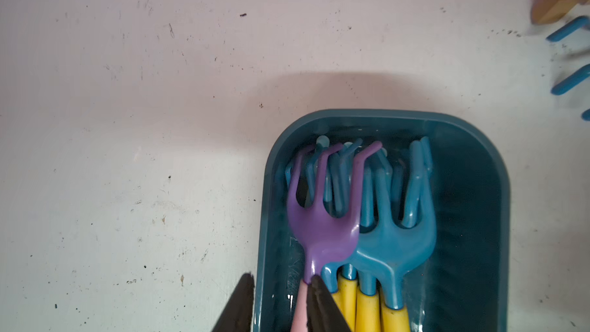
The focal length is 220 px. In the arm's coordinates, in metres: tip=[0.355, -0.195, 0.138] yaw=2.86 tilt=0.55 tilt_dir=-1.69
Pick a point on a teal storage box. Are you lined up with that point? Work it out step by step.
Teal storage box: pixel (456, 289)
Where the gripper would land: (289, 234)
Error right in the image ≈ 0.134 m
Error up in the image ≈ -0.038 m
Image right, in the arm's axes = (cos(yaw), sin(yaw)) = (cos(2.86), sin(2.86)) = (-0.961, 0.278)
Image up, in the arm's axes = (-sin(yaw), cos(yaw)) = (-0.278, -0.961)
Move = error right * image right + error up * image up = 0.134 * (-0.961, 0.278) + (-0.038) * (-0.278, -0.961) = (-0.118, 0.074) m
Target = tip + move = (0.355, -0.195) + (-0.118, 0.074) = (0.237, -0.121) m
Distance to move = sqrt((-0.118)^2 + 0.074^2) = 0.139 m
Lined up (within 0.02 m)? 0.139 >= 0.02, so no
